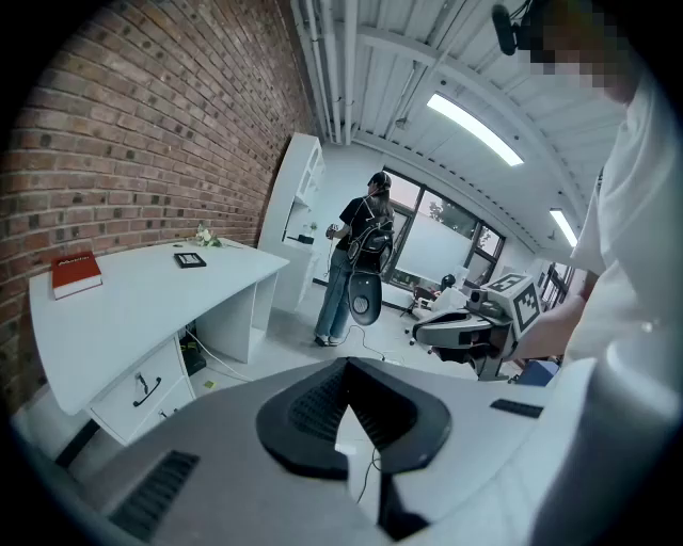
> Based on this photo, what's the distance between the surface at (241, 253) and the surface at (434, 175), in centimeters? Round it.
Around 344 centimeters
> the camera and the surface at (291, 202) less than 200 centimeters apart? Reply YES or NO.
YES
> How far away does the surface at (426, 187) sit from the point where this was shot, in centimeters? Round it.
Around 292 centimeters
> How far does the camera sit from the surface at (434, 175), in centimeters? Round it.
Around 259 centimeters
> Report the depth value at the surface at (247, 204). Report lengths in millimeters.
Around 1247 millimeters
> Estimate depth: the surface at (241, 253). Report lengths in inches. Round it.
Around 36 inches
